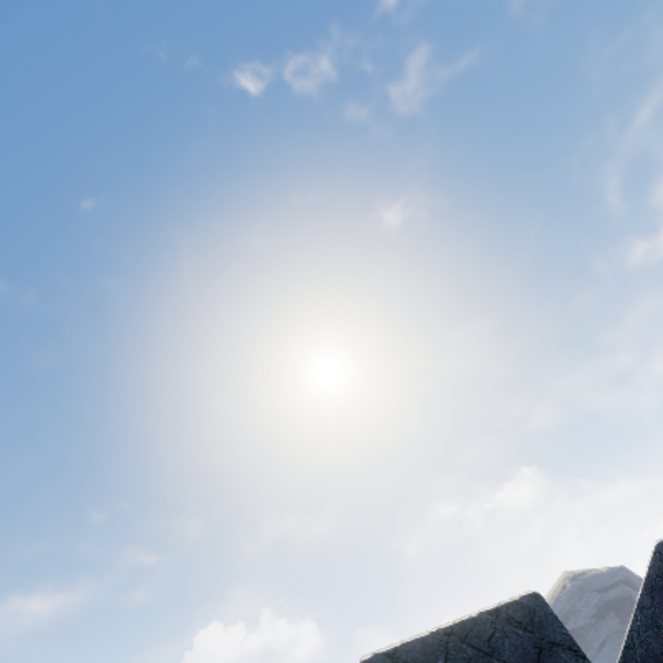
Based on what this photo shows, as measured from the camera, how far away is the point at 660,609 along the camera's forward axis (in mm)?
3959

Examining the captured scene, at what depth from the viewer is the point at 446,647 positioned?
288 centimetres

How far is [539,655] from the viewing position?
118 inches

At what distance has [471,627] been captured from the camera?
3.02 metres
